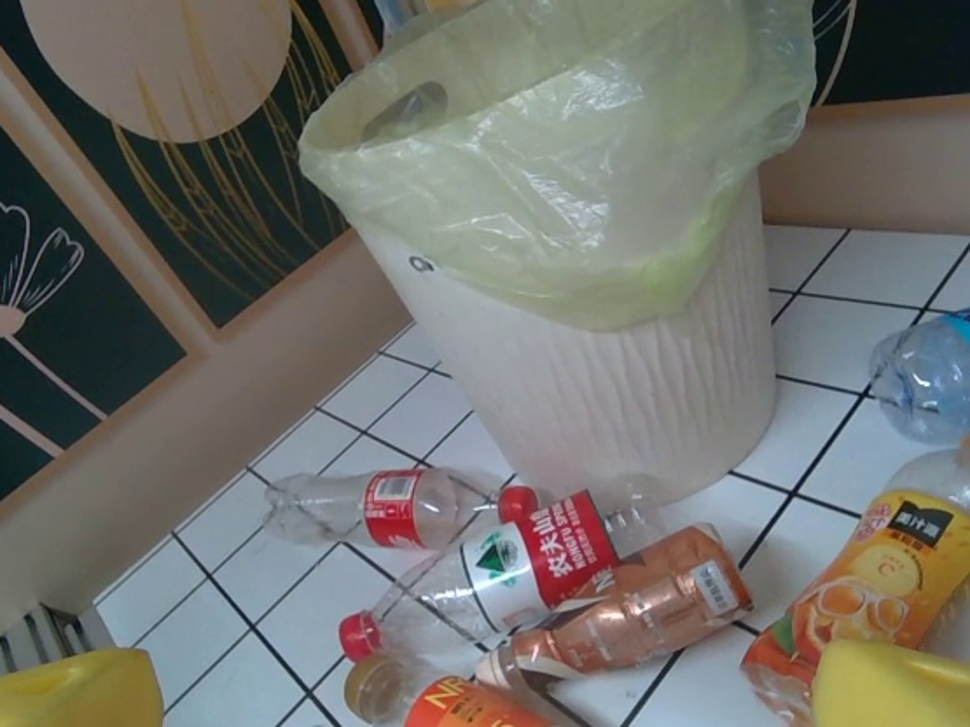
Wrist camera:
how big is the copper-bottomed bottle located at (677, 589) lengthwise
[centimeters]
=> 14.7 cm.
Find the depth of the orange juice bottle located at (949, 514). [centimeters]
=> Its depth is about 33.3 cm.
Give your best guess for how wide the copper-bottomed bottle located at (677, 589) is. [centimeters]
=> Looks like 4.9 cm.
Report the depth value at the copper-bottomed bottle located at (677, 589). [centimeters]
=> Looks like 36.5 cm.
